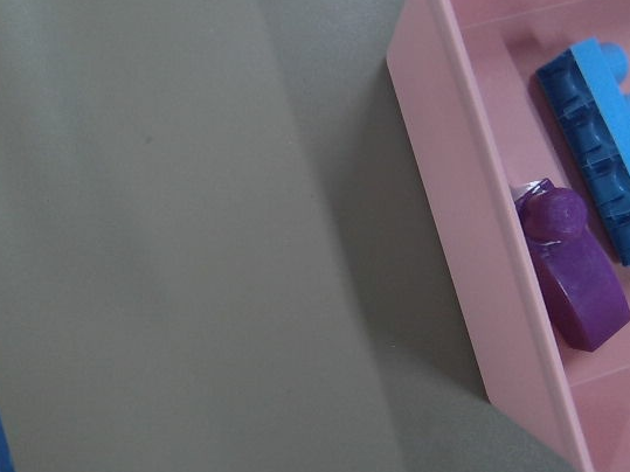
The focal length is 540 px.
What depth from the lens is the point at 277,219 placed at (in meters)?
0.309

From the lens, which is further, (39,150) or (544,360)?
(39,150)

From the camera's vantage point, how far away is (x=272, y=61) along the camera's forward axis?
317 mm

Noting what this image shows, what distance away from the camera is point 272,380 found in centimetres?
30.0

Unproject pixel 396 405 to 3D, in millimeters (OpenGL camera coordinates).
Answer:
(46, -96, -307)

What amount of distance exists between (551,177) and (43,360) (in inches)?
12.09

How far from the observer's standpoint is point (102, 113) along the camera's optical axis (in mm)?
303

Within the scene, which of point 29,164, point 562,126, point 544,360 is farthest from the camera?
point 562,126

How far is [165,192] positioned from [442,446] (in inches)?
8.36

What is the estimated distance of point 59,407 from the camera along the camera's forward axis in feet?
0.936

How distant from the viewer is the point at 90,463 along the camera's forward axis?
0.284m

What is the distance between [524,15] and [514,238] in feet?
0.618

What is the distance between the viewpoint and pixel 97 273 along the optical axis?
29.4 cm

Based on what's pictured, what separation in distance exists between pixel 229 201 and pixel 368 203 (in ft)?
0.262

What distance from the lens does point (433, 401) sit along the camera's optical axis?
0.309 metres

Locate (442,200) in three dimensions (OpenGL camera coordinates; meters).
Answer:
(0.068, 0.019, -0.292)

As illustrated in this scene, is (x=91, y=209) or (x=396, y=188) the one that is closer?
(x=91, y=209)

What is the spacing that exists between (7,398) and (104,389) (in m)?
0.050

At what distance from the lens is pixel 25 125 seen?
297 millimetres

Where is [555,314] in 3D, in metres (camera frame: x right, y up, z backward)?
(0.135, -0.044, -0.308)

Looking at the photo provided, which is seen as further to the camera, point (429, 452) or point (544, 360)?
point (429, 452)

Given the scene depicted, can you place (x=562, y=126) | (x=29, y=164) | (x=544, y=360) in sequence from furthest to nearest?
(x=562, y=126)
(x=29, y=164)
(x=544, y=360)

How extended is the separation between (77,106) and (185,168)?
0.224 feet
